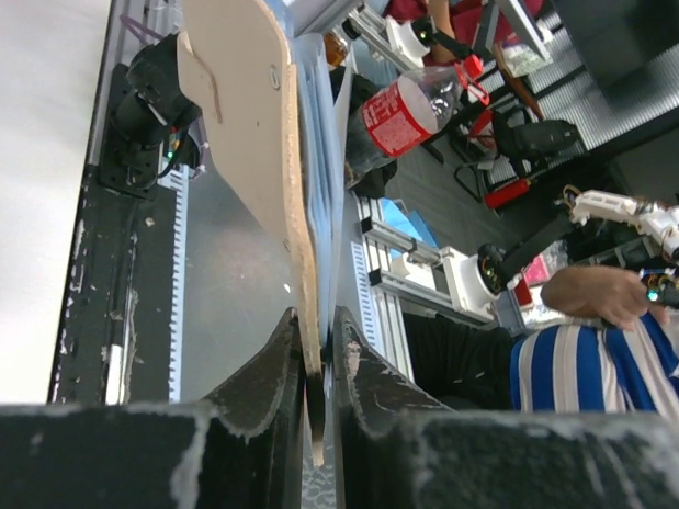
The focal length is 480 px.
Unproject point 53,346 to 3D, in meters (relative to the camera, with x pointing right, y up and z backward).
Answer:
(-0.269, -0.086, -0.434)

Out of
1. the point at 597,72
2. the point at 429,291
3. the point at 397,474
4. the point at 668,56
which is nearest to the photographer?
the point at 397,474

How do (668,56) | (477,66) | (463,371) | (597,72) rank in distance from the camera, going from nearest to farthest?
(477,66), (463,371), (668,56), (597,72)

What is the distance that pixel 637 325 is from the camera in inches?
32.45

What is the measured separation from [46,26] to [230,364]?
47.3 cm

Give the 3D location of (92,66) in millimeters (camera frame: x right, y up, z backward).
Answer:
(-318, 243, -598)

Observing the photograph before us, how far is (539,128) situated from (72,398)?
4169mm

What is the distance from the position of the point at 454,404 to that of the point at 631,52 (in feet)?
13.681

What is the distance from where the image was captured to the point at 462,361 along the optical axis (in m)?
1.079

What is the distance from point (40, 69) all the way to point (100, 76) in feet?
0.251

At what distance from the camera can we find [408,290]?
933 mm

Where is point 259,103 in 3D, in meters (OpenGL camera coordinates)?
(-0.020, 0.037, -0.117)

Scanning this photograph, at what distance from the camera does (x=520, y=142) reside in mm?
3966

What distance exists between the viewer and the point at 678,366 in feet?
2.474

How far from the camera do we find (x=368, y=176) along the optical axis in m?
0.936

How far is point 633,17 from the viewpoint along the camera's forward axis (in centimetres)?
393.8

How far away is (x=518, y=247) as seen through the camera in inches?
40.35

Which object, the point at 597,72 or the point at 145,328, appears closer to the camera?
the point at 145,328

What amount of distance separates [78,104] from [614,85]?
455.5 centimetres

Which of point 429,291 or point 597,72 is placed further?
point 597,72

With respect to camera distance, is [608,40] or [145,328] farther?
[608,40]

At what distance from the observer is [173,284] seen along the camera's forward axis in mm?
557

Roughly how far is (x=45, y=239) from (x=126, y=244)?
8.5cm
